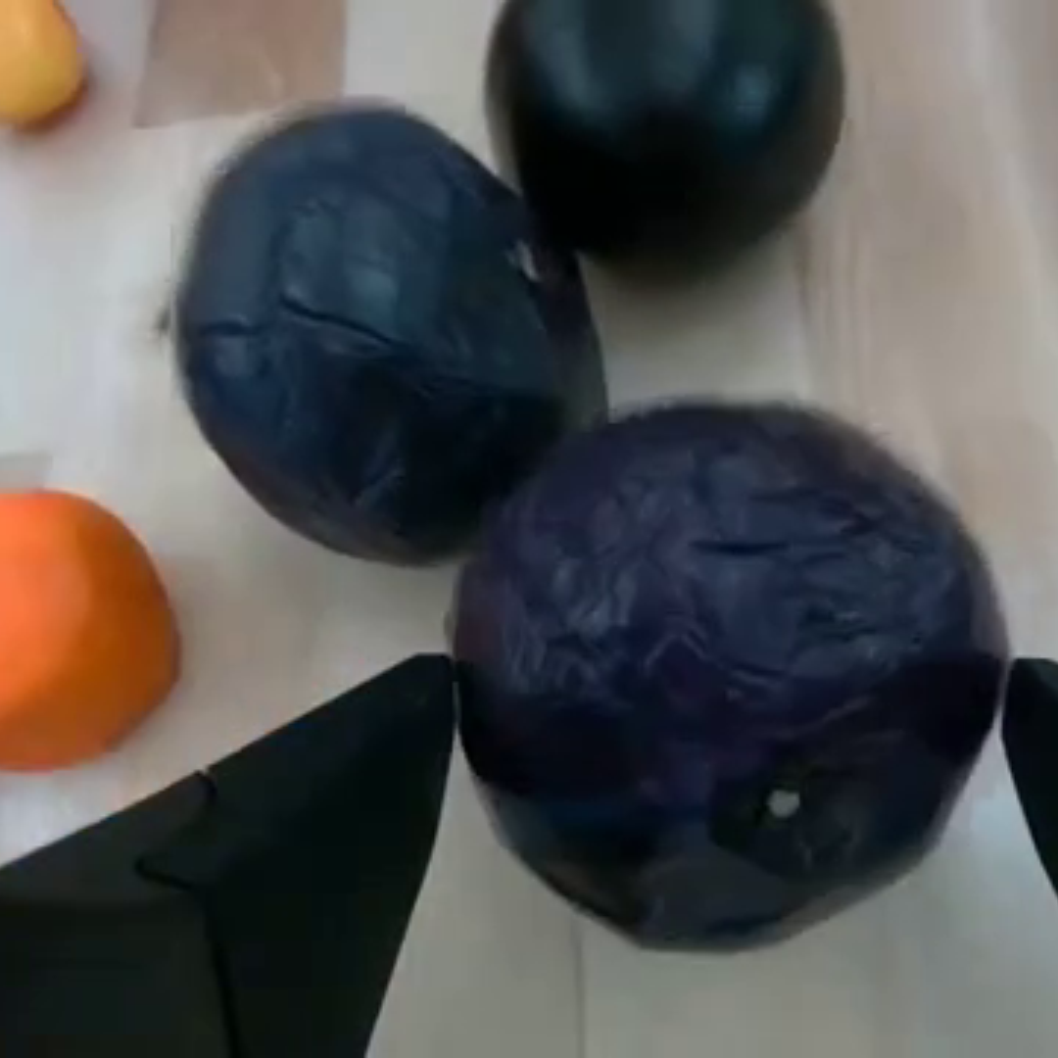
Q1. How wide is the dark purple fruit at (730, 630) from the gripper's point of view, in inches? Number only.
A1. 2

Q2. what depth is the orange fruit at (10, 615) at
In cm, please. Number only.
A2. 13

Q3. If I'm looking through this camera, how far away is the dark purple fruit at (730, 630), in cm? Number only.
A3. 9

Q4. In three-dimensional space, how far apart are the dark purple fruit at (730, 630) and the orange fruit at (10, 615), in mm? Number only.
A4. 104

